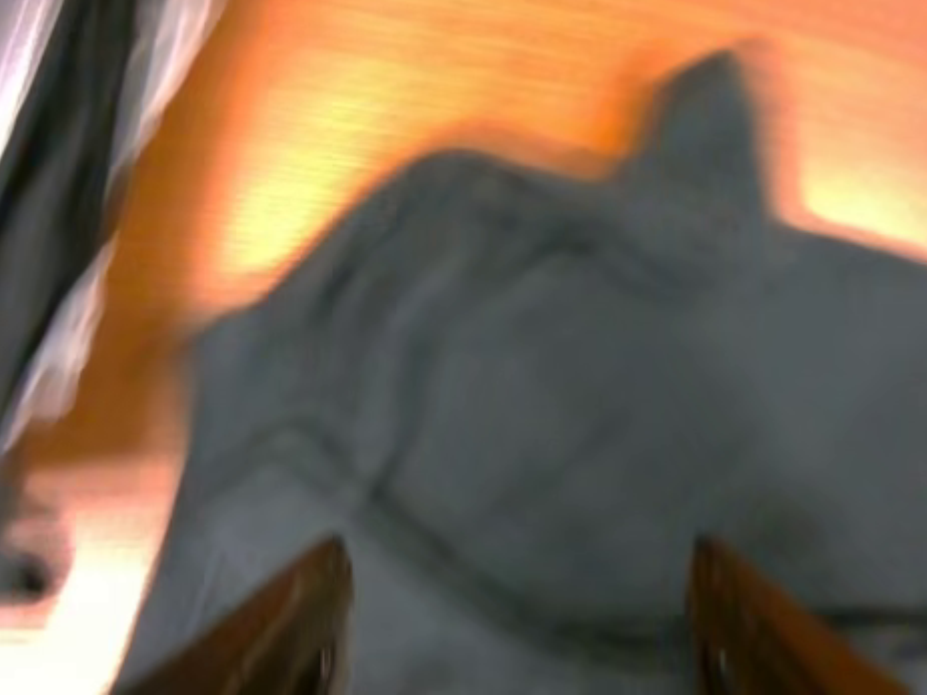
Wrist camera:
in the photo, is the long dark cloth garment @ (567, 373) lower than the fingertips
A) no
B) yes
A)

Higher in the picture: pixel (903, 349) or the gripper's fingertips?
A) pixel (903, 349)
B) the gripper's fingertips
A)

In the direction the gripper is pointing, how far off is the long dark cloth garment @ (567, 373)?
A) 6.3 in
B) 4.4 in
A)

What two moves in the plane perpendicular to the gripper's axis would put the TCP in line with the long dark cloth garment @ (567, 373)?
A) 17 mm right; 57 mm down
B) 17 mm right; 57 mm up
A)

